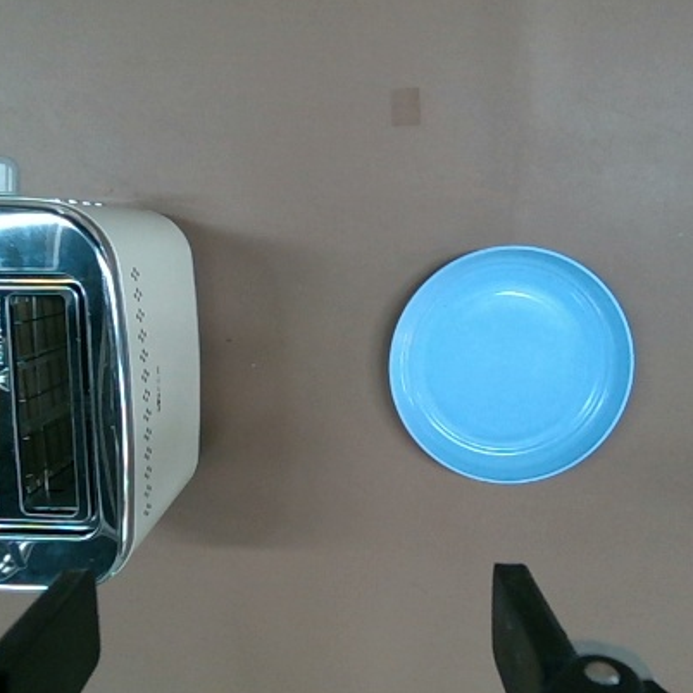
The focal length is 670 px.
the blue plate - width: 20.0 cm.
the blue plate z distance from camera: 56.0 cm.
